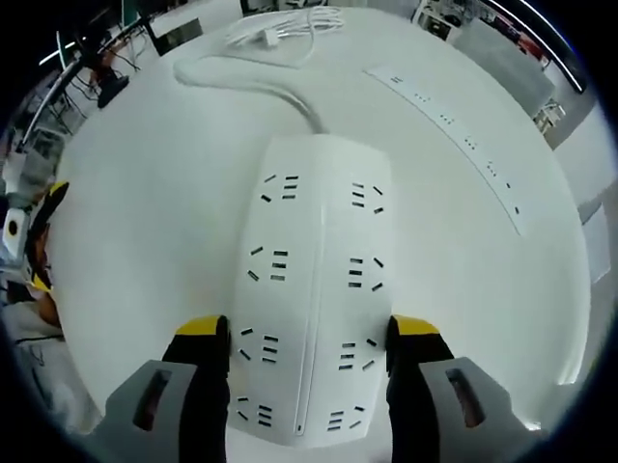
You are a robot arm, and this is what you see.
> Is it the surface at column 143, row 268 or the surface at column 469, row 170 that's closer to the camera?
the surface at column 143, row 268
> Going by depth from the camera, is the surface at column 156, row 278 the nearer one relative to the surface at column 212, row 139?
yes
> Find the depth of the surface at column 263, row 336. In mm, please.
about 85 millimetres
> Any idea how far the surface at column 212, row 139 is from the surface at column 469, row 170 in mm?
about 256 millimetres
> 300 millimetres: is the surface at column 455, row 332 farther than that from the camera?
no
